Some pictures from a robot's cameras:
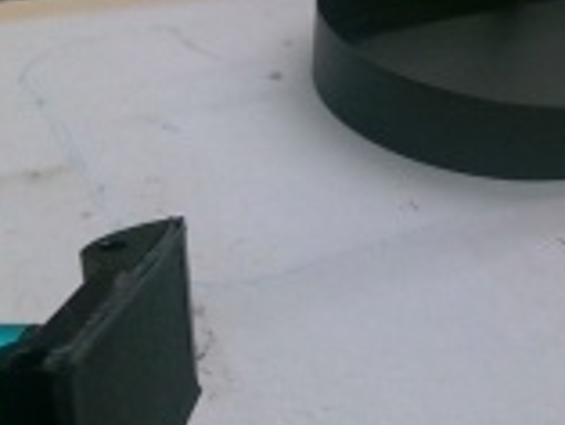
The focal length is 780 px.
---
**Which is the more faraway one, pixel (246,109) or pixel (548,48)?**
pixel (548,48)

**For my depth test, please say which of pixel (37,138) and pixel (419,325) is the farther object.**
pixel (37,138)

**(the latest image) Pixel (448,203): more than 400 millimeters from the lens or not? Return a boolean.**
False

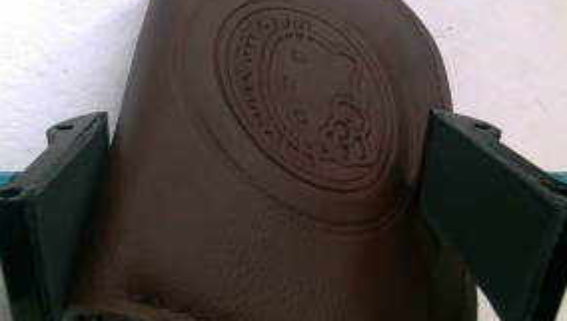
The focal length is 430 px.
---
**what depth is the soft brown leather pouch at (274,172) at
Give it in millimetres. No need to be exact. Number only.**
94

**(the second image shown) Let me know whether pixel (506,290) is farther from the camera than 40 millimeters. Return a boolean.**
True

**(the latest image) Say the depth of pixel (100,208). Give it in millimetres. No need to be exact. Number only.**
79

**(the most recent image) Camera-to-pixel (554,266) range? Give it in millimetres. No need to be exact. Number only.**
71

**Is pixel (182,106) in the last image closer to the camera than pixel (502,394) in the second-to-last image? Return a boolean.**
True

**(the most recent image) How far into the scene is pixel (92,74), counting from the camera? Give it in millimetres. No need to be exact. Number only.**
114

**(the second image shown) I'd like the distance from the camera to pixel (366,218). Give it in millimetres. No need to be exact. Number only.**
100

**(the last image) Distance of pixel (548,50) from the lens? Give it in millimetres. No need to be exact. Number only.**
196

